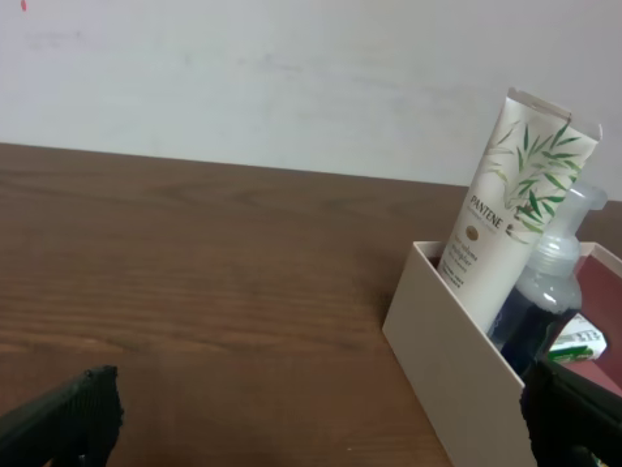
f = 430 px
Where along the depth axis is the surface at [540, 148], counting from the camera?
227 millimeters.
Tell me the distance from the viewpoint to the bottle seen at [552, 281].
277 millimeters.
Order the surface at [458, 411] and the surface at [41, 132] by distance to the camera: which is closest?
The surface at [458, 411].
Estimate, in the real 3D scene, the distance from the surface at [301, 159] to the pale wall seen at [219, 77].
159 millimeters.
